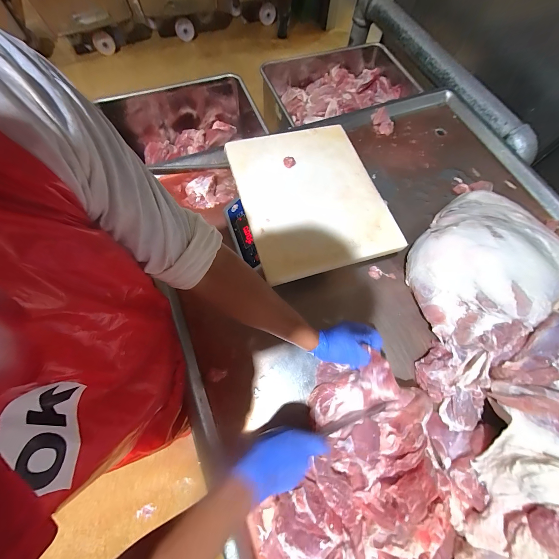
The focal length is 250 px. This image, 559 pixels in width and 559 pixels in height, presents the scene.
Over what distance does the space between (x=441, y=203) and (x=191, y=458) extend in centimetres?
147.2

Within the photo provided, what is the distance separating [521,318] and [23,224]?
2.248ft

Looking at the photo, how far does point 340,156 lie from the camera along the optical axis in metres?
0.60

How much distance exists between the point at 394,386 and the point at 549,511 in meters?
0.25

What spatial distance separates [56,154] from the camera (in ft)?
0.54

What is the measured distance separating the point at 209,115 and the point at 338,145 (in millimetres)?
994

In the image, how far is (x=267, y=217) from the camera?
51.5cm

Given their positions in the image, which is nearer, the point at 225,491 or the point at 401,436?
the point at 225,491

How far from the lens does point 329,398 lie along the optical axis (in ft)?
1.63

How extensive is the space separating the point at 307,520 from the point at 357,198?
595mm

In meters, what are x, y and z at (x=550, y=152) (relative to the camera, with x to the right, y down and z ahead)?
(1.351, -0.634, 1.241)

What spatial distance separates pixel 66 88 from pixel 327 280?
0.57 metres

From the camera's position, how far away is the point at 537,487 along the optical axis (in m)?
0.38

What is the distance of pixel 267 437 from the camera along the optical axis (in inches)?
15.11

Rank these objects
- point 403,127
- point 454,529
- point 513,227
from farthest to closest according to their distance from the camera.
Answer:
point 403,127 > point 513,227 > point 454,529

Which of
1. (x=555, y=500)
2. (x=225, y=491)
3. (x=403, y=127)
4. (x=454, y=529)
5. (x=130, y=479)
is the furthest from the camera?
(x=130, y=479)

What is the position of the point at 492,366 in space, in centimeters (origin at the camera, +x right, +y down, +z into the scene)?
(43.5, 17.7, 50.7)

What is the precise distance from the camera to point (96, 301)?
0.21 m

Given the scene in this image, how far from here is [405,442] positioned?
1.324ft

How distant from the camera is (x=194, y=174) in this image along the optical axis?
0.72 metres

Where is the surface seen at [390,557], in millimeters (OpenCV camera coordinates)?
(167, 419, 374)

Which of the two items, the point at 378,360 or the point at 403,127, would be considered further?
the point at 403,127
